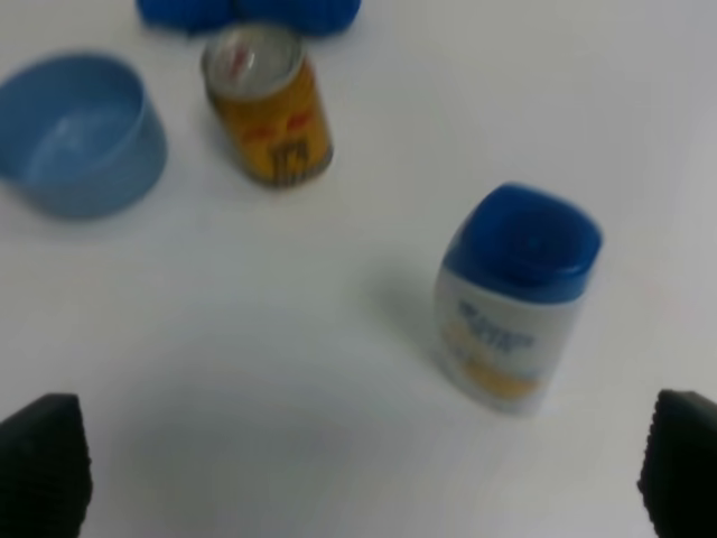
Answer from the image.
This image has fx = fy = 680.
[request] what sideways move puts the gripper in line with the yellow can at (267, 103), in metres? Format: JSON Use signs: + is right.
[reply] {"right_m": -0.046}
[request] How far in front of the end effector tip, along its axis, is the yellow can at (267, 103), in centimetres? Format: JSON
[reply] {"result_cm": 29.4}
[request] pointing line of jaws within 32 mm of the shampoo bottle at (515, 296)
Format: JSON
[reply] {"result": false}
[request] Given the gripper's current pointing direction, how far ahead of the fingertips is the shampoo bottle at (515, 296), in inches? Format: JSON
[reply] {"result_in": 4.5}
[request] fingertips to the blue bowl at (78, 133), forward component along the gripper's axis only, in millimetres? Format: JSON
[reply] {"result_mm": 397}
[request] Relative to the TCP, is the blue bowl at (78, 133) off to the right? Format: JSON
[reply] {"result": false}
